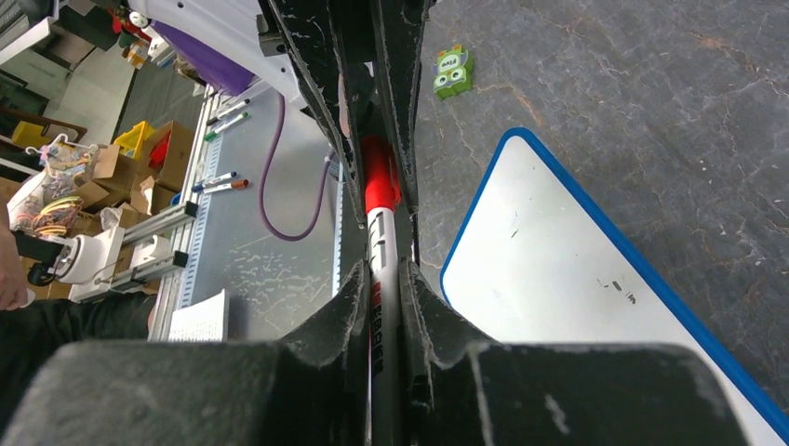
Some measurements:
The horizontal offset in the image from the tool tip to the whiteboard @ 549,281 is 11 cm to the right.
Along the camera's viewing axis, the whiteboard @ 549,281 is 27 cm out.
